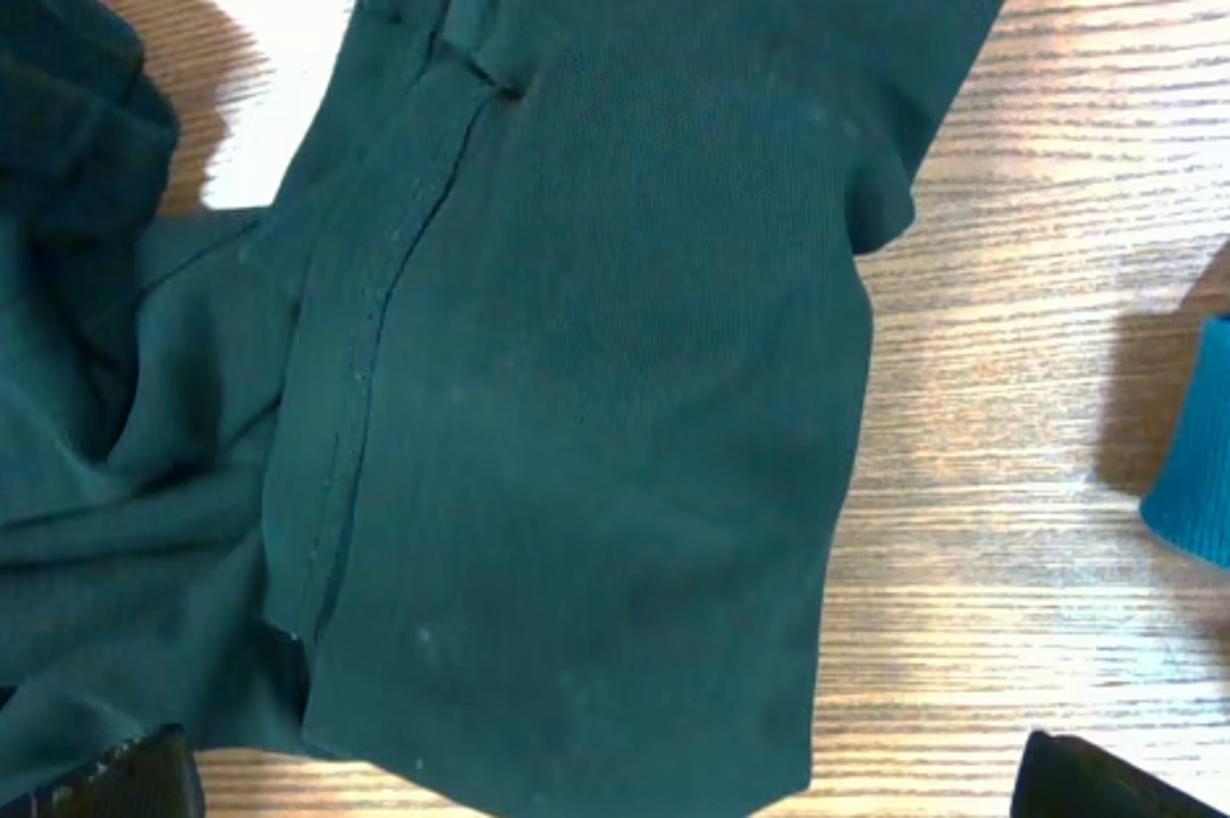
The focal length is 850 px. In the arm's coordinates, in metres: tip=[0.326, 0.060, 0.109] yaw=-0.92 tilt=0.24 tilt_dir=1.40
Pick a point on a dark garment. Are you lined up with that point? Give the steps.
Dark garment: at (347, 475)
Where the gripper would land: (696, 529)
Gap right in the picture ≈ -0.082 m
Gap up in the picture ≈ 0.005 m
Picture right, in the arm's axes = (cos(yaw), sin(yaw)) = (cos(-0.92), sin(-0.92)) = (0.606, -0.796)
Picture up, in the arm's axes = (-sin(yaw), cos(yaw)) = (0.796, 0.606)
Move = gap right × picture right + gap up × picture up = -0.082 × (0.606, -0.796) + 0.005 × (0.796, 0.606) = (-0.046, 0.068) m
New position = tip + move = (0.326, 0.060) + (-0.046, 0.068) = (0.280, 0.128) m
Length of the move = √((-0.046)² + 0.068²) = 0.082 m
Lined up (within 0.02 m)? 0.082 ≥ 0.02, so no
